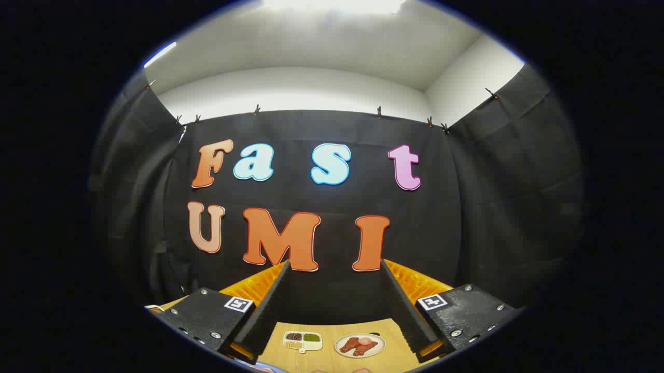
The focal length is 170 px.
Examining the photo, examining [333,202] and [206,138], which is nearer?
[333,202]

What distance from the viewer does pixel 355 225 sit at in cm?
62.3

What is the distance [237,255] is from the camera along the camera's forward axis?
0.611 m

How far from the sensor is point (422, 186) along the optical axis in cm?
69.3

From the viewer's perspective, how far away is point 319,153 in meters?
0.717

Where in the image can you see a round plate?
(360, 345)

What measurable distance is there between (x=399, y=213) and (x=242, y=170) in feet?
2.384

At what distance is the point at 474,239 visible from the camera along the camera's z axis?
1.891 ft

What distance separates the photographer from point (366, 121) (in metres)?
0.795

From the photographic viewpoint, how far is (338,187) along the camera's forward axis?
667 mm

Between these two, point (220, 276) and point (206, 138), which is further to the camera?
point (206, 138)

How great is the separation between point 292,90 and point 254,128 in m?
0.648

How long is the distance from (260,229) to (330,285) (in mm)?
381

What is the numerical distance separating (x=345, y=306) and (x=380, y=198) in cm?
55.6

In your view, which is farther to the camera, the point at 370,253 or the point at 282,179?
the point at 282,179

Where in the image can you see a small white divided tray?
[302, 340]

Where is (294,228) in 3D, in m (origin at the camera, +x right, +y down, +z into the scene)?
(-0.159, 0.155, 0.619)

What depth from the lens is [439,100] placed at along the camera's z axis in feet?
3.803

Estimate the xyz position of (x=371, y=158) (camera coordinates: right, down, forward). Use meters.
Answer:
(0.153, -0.176, 0.721)
